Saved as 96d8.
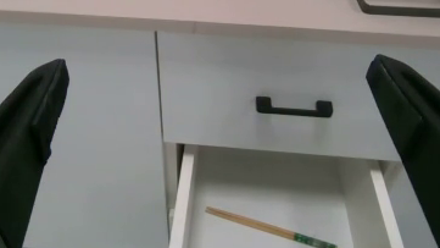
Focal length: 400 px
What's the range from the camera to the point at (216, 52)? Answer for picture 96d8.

48.7 centimeters

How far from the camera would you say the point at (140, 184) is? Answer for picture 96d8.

68.9 centimeters

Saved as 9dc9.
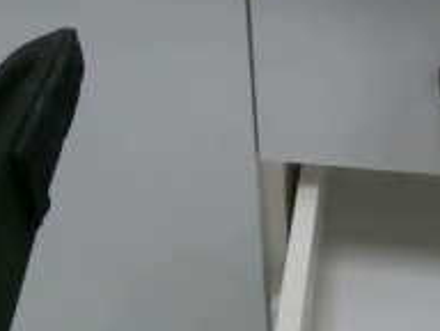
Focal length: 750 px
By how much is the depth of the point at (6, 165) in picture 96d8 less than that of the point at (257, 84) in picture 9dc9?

45.3 centimeters

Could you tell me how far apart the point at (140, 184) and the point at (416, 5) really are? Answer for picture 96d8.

49.1 centimeters

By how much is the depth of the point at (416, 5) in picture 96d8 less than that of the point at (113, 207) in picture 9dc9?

18.0 centimeters

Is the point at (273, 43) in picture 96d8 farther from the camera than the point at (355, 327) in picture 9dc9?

no

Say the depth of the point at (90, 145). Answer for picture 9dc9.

61.8 centimeters

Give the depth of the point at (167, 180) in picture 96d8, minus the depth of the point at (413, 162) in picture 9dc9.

11.4 centimeters

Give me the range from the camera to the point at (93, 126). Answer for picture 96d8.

59.3 centimeters

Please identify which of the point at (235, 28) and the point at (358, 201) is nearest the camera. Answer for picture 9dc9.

the point at (235, 28)

